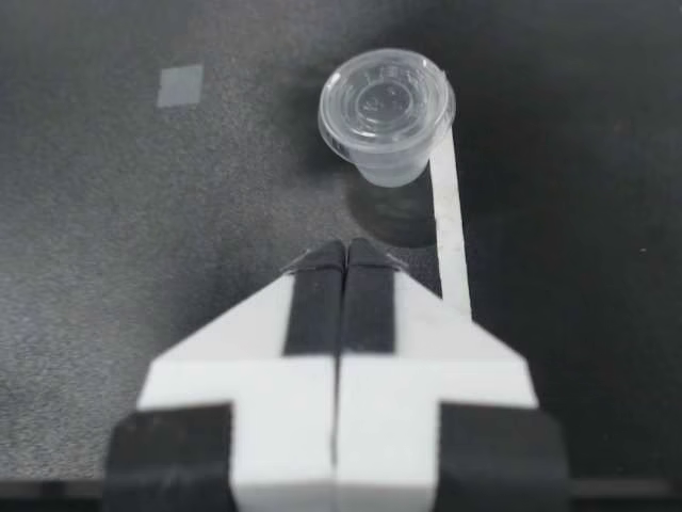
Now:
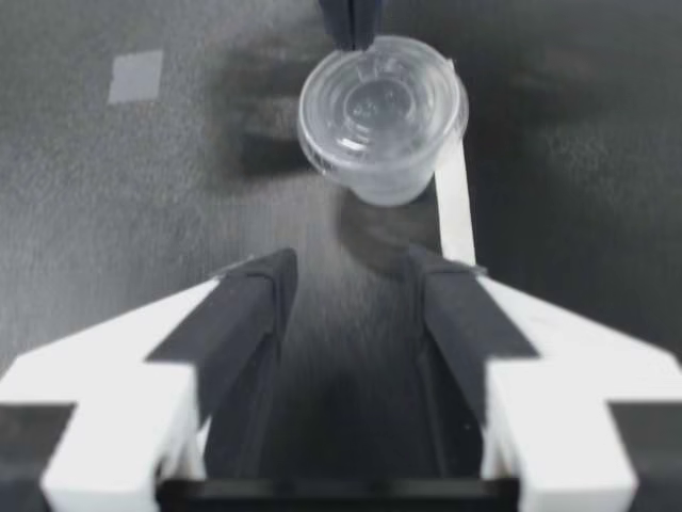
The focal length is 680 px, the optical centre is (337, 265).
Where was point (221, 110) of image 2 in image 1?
[252, 112]
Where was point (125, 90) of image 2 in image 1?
[171, 96]
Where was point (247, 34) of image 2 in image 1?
[274, 51]
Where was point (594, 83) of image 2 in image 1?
[560, 90]
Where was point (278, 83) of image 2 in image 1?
[300, 90]
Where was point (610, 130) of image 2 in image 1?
[572, 126]
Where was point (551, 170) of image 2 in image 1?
[525, 158]
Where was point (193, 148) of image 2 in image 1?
[229, 143]
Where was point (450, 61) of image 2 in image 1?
[443, 71]
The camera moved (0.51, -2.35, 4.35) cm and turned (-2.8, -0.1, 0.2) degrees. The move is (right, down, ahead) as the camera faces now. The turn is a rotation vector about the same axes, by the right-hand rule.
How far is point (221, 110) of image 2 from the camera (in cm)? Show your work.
Match in image 1: (252, 112)
Lens distortion: small
With the camera's turn undone = (252, 112) rotated by (2.8, 0.1, -0.2) degrees = (252, 77)
Parallax in y = 77 − 110 = -33 px
Pixels from centre = 77 − 265 = -188 px
Depth = (focal length × move down − pixels from centre × move ahead) ÷ parallax = (680 × (-2.35) − (-188) × 4.35) ÷ (-33) = (-1598 − (-817.8)) ÷ (-33) = -780.2 ÷ (-33) = 23.6 cm
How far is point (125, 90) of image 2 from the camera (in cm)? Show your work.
Match in image 1: (171, 96)
Lens distortion: small
With the camera's turn undone = (171, 96) rotated by (2.8, 0.1, -0.2) degrees = (169, 61)
Parallax in x = 169 − 125 = 44 px
Pixels from centre = 169 − 337 = -168 px
Depth = (focal length × move right − pixels from centre × move ahead) ÷ parallax = (680 × 0.51 − (-168) × 4.35) ÷ 44 = (346.8 − (-730.8)) ÷ 44 = 1077.6 ÷ 44 = 24.5 cm
